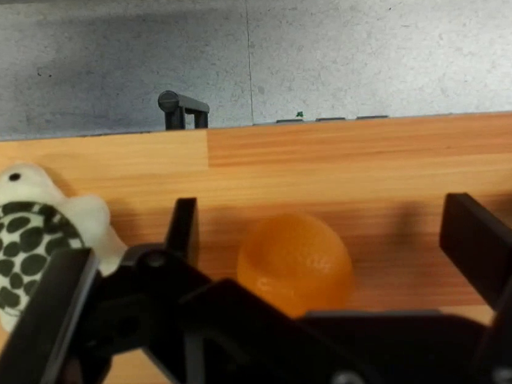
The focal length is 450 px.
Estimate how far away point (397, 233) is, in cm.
18.5
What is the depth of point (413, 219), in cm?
18.4
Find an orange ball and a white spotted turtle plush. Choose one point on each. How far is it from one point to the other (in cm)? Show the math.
Orange ball: at (294, 268), depth ≈ 15.9 cm
White spotted turtle plush: at (41, 222), depth ≈ 16.6 cm
Difference in the image plane ≈ 9.4 cm
Depth difference = 16.6 − 15.9 = 0.7 cm
Distance = √(difference in the image plane² + depth difference²) = √(9.4² + 0.7²) = 9.4 cm
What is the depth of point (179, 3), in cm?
78.2
